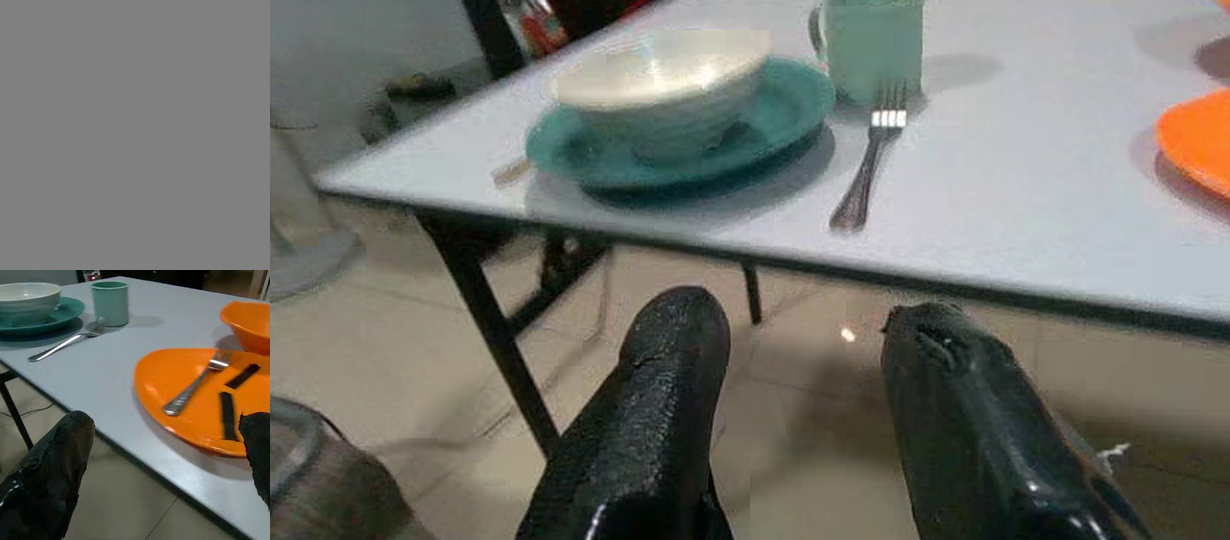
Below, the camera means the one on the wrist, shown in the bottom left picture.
Operator: The orange plate at (266,399) vs point (46,379): is the first one nearer the camera? Return a boolean.
Robot: true
Operator: Is point (73,328) in excess of 1 meter from the lens? Return a boolean.
Robot: false
Operator: How far off is point (211,401) from whoever took this picture?
Robot: 0.271 meters
Operator: Point (100,382) — depth?
Robot: 0.332 meters
Operator: Determine the distance from point (211,401) to the orange plate at (266,399).
Robot: 0.068 meters
Operator: What's the distance from my viewpoint to point (0,289)?
Robot: 0.503 meters
